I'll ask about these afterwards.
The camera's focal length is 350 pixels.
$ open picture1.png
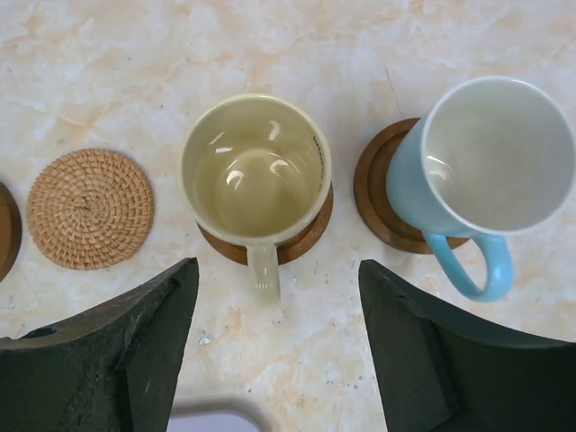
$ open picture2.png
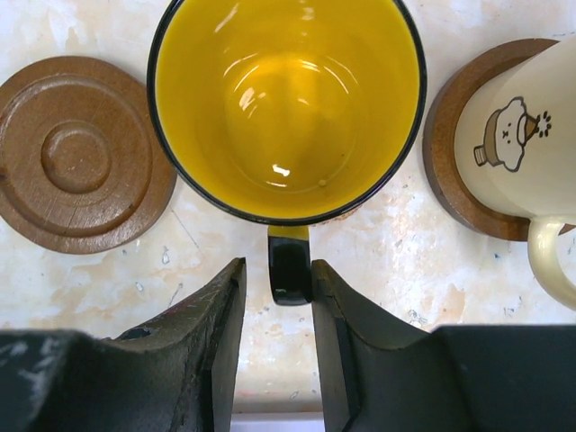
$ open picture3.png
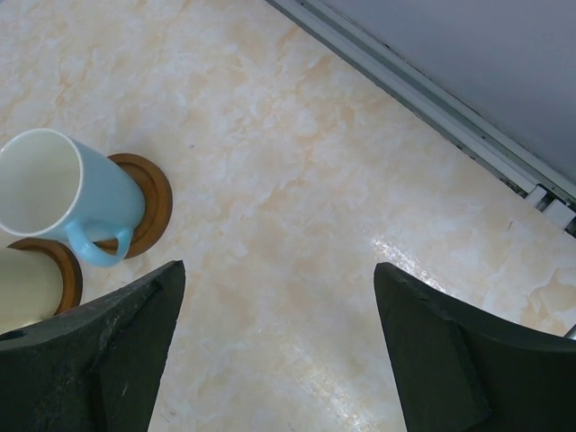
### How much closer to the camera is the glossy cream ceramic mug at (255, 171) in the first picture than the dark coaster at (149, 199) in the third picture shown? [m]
0.076 m

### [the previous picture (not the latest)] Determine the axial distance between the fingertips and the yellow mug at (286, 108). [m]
0.076 m

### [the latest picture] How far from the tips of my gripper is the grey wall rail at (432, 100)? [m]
0.269 m

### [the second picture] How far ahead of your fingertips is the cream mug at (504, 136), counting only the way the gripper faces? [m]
0.040 m

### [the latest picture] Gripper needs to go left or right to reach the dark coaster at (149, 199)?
left

